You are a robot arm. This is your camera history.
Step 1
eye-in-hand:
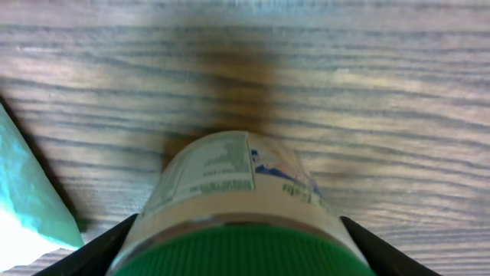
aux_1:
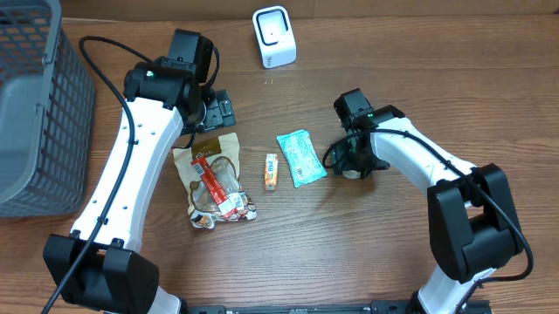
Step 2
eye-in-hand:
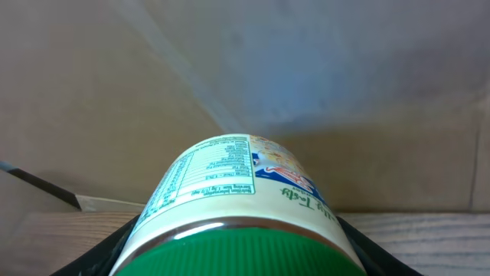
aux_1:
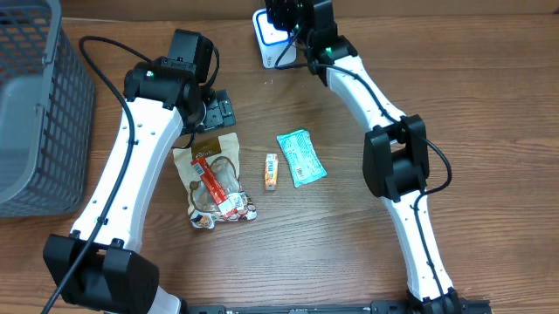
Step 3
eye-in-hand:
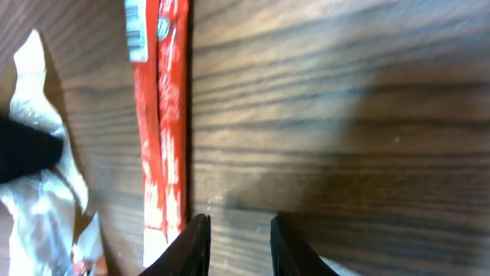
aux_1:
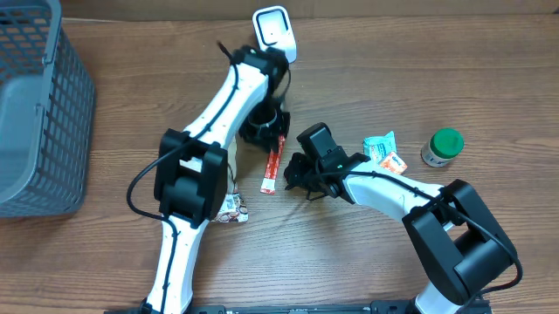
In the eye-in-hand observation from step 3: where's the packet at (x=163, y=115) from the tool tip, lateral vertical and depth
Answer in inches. In the tool frame, the packet at (x=163, y=115) is offset from the fingertips by 1.4 inches left, 1.4 inches up and 1.2 inches forward.
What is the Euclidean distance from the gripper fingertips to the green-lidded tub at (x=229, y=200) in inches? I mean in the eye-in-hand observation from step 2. The Euclidean distance from the gripper fingertips to the green-lidded tub at (x=229, y=200) is 1.4 inches.
